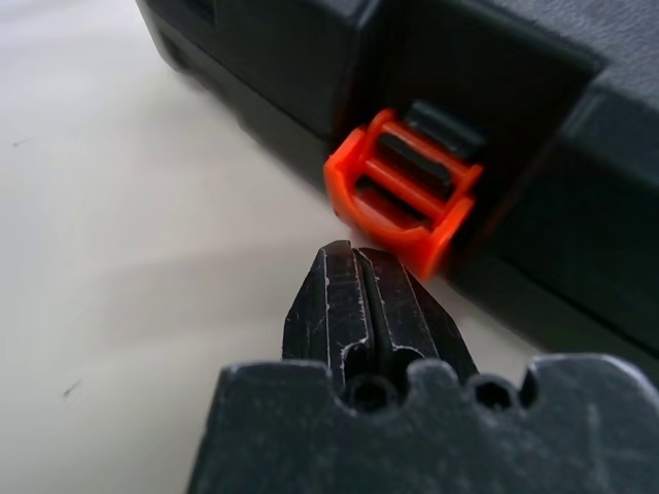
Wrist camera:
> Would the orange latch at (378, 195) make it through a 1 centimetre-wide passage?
no
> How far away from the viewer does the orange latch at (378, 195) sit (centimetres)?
9.0
